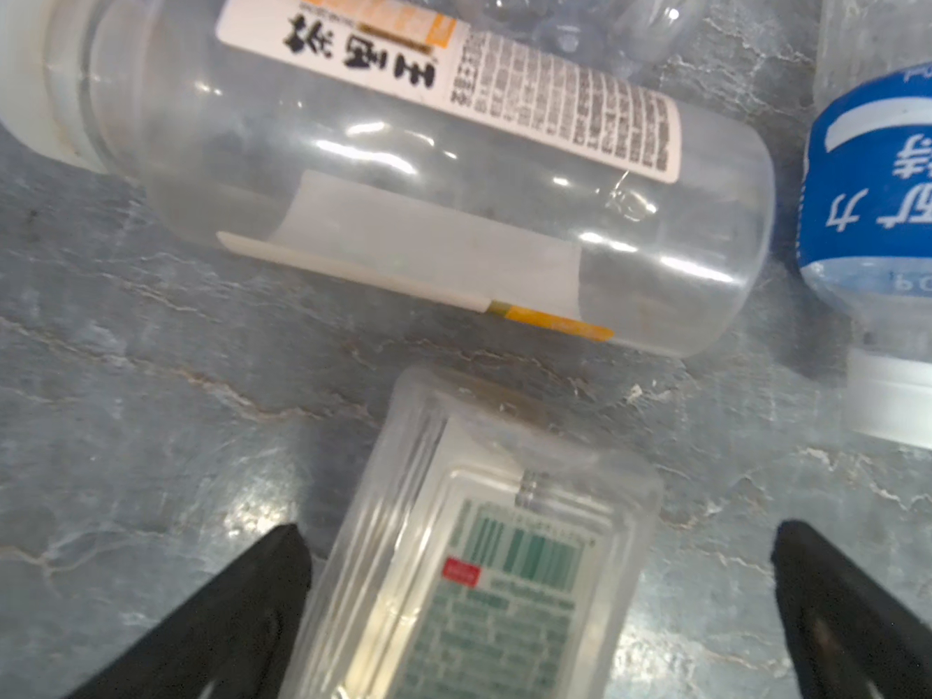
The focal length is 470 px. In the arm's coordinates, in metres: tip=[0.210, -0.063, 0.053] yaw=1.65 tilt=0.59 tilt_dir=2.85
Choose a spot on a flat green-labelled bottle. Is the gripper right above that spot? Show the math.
Flat green-labelled bottle: at (488, 570)
Spot straight below the gripper: (526, 558)
Offset right in the picture ≈ -0.010 m
Offset up in the picture ≈ 0.005 m (as if seen from straight overhead; perspective puts the point's pixel below the landing spot)
Picture right, in the arm's axes = (cos(yaw), sin(yaw)) = (cos(1.65), sin(1.65)) = (-0.079, 0.997)
Picture up, in the arm's axes = (-sin(yaw), cos(yaw)) = (-0.997, -0.079)
Move = offset right × picture right + offset up × picture up = -0.010 × (-0.079, 0.997) + 0.005 × (-0.997, -0.079) = (-0.004, -0.010) m
Goal = tip + move = (0.210, -0.063) + (-0.004, -0.010) = (0.206, -0.073) m
Distance to move = √((-0.004)² + (-0.010)²) = 0.011 m
Lined up (within 0.02 m)? 0.011 < 0.02, so yes
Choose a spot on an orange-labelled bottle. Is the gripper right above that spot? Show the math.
Orange-labelled bottle: at (403, 163)
Spot straight below the gripper: (526, 558)
Offset right in the picture ≈ -0.026 m
Offset up in the picture ≈ 0.070 m
Picture right, in the arm's axes = (cos(yaw), sin(yaw)) = (cos(1.65), sin(1.65)) = (-0.079, 0.997)
Picture up, in the arm's axes = (-sin(yaw), cos(yaw)) = (-0.997, -0.079)
Move = offset right × picture right + offset up × picture up = -0.026 × (-0.079, 0.997) + 0.070 × (-0.997, -0.079) = (-0.068, -0.031) m
Goal = tip + move = (0.210, -0.063) + (-0.068, -0.031) = (0.142, -0.094) m
Distance to move = √((-0.068)² + (-0.031)²) = 0.075 m
Lined up (within 0.02 m)? 0.075 ≥ 0.02, so no
